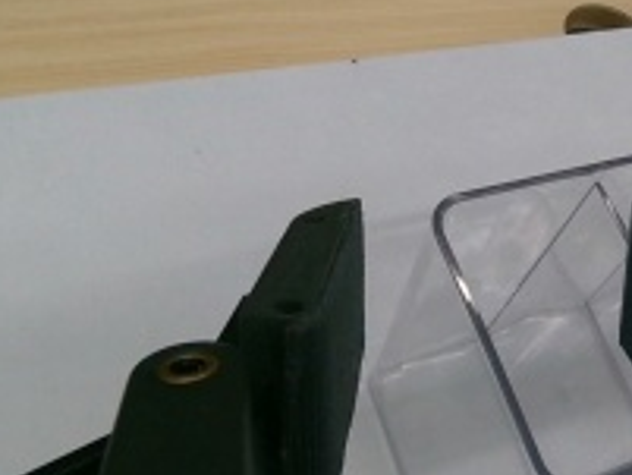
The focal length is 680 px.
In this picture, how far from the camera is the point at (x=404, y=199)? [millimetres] Around 253 millimetres
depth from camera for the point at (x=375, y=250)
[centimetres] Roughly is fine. Around 24 centimetres
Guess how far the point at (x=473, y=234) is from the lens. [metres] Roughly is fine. Around 0.15 metres
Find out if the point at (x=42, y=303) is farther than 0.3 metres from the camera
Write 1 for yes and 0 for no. 0
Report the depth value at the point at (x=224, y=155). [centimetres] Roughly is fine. Around 26 centimetres
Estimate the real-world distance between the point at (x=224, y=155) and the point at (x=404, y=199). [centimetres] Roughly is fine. Around 7 centimetres
